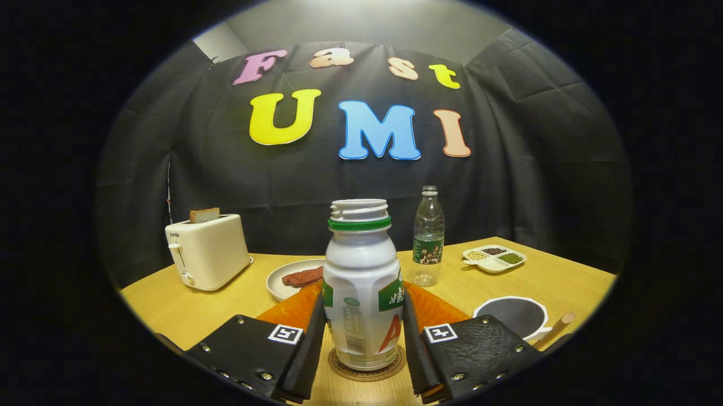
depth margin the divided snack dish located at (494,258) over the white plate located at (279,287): 8.5 cm.
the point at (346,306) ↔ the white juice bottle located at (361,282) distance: 2.2 cm.
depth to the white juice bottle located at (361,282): 9.3 cm.
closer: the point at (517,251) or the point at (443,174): The point at (517,251).
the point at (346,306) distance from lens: 9.5 cm.
